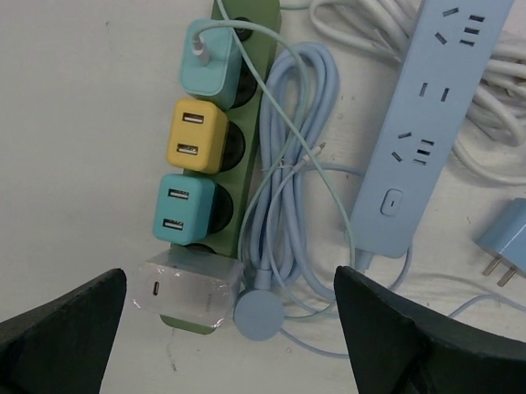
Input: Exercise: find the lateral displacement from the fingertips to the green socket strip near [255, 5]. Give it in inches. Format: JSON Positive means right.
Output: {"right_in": 0.5}
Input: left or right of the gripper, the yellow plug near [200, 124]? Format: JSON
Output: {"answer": "left"}
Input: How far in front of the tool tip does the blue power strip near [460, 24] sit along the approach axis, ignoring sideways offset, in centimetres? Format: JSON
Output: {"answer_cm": 12.8}
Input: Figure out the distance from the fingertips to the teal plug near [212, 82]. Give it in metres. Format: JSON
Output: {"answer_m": 0.114}
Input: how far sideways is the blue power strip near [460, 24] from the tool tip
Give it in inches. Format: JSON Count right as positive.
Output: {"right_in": 5.0}
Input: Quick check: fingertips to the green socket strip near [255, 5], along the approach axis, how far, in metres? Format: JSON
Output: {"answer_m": 0.185}
